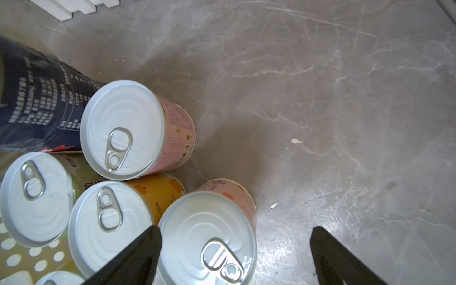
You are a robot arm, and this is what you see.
I need the approach-axis distance from the fingertips to the outermost pink tin at (207, 222). Reply in plain English.
Answer: The approach depth from the fingertips to the outermost pink tin at (207, 222) is about 1.7 cm.
Do I correct left or right to get aligned with the outermost pink tin at (207, 222)? Reply in plain English.
Answer: Relative to my fingers, the outermost pink tin at (207, 222) is on my left.
